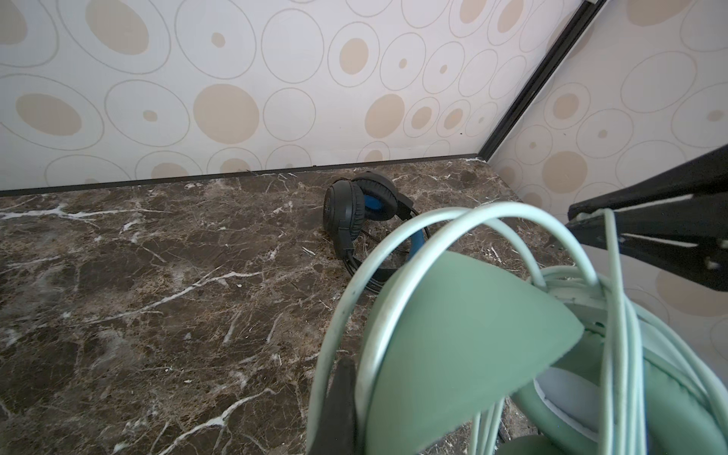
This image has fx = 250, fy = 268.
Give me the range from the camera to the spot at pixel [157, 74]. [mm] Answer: 371 millimetres
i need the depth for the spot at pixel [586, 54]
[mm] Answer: 608 millimetres
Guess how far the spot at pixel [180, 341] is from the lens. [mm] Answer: 320 millimetres
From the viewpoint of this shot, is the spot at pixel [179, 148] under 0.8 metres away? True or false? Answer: true
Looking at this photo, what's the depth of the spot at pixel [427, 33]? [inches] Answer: 19.4 inches
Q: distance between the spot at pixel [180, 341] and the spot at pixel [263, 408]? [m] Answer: 0.131 metres
